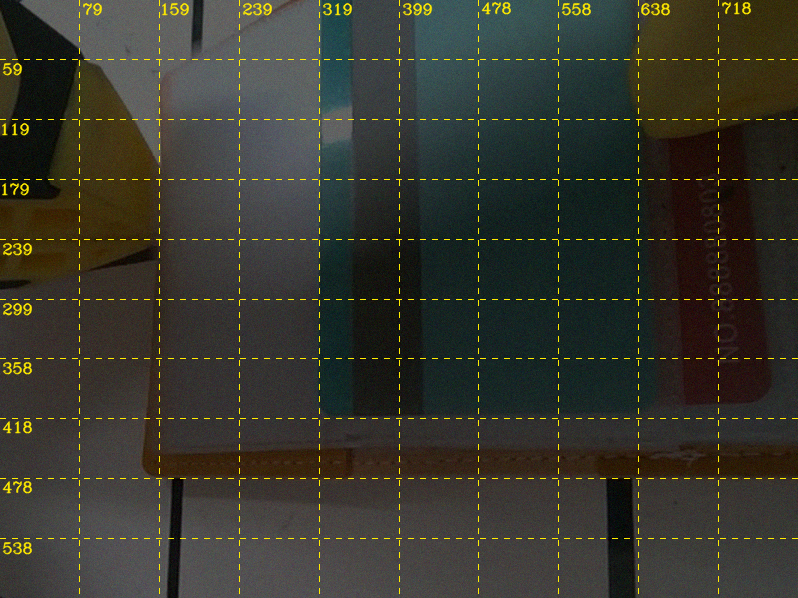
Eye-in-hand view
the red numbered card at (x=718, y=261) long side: 37 mm
